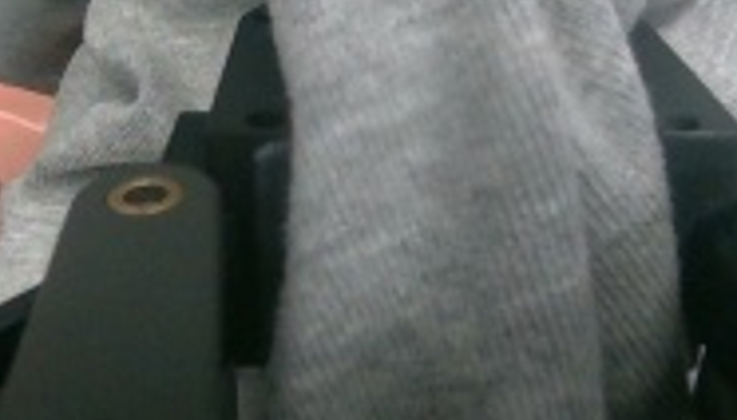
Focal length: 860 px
Let me know the depth of the point at x=469, y=132.

0.070 m.

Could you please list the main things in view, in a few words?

Ribbed fabric, dark gripper parts, a metal-ringed hole

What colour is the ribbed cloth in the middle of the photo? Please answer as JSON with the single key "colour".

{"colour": "grey"}

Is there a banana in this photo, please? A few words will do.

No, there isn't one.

